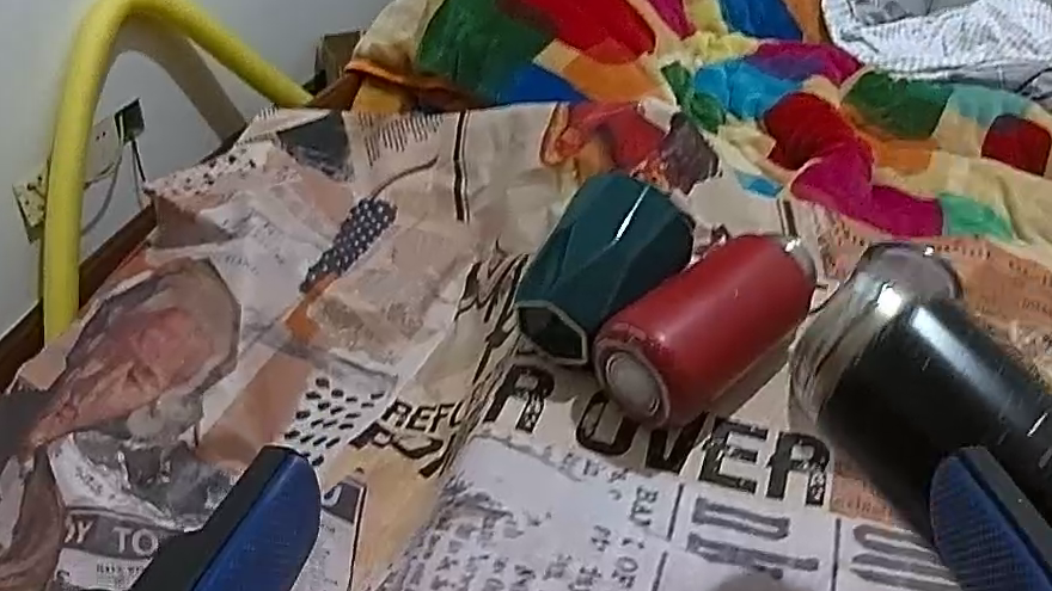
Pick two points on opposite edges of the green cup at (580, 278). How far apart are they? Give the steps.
Actual size ≈ 10.3 cm
Opposite edges: (524, 335), (666, 193)
Size in pixels = sqrt((666 - 524)^2 + (335 - 193)^2) = 201 px
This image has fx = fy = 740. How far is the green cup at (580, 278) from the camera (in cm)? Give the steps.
Distance = focal length * actual size / size in pixels = 740 * 10.3 / 201 = 37.9 cm
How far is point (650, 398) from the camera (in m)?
0.325
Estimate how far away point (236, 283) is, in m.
0.448
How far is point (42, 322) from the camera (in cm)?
96.1
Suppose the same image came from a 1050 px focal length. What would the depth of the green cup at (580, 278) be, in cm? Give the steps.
Distance = focal length * actual size / size in pixels = 1050 * 10.3 / 201 = 53.8 cm
